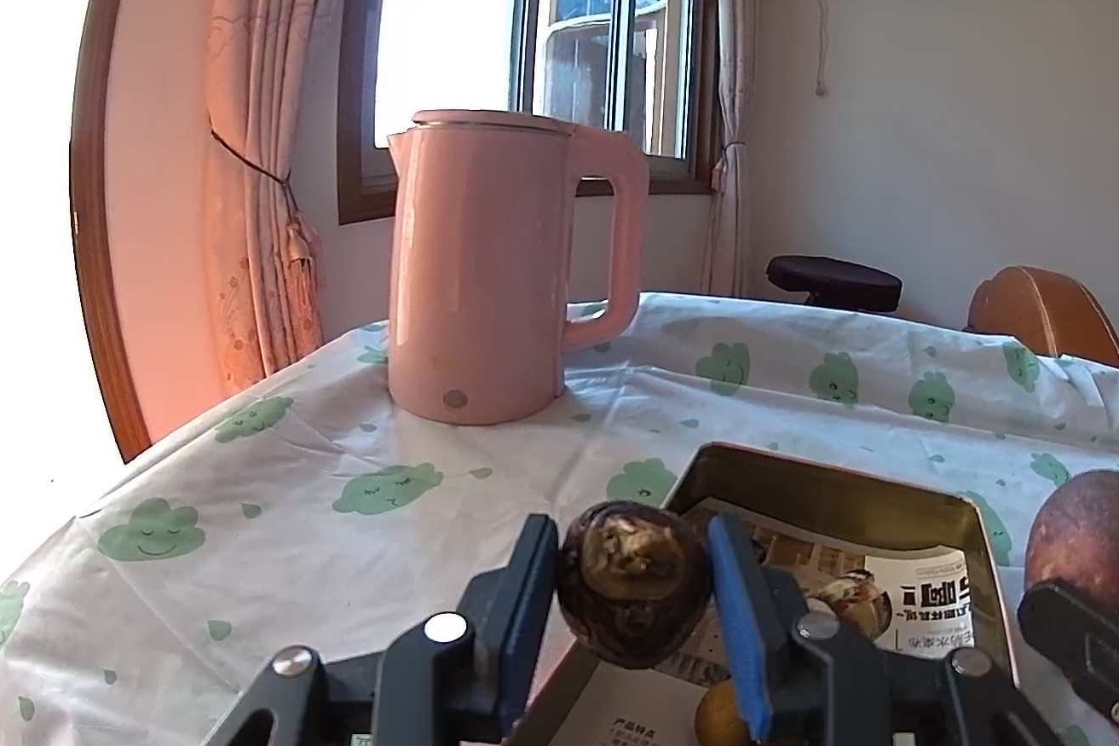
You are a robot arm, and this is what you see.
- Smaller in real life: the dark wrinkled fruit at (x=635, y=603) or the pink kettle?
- The dark wrinkled fruit.
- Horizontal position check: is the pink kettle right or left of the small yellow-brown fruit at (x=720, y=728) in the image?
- Left.
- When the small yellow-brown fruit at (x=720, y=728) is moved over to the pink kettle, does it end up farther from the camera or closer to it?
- Farther.
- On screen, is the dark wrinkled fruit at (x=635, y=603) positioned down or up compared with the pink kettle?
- Down.
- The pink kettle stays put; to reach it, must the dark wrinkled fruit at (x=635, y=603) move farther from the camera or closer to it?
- Farther.
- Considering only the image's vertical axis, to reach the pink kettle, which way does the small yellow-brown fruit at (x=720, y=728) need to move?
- Up.
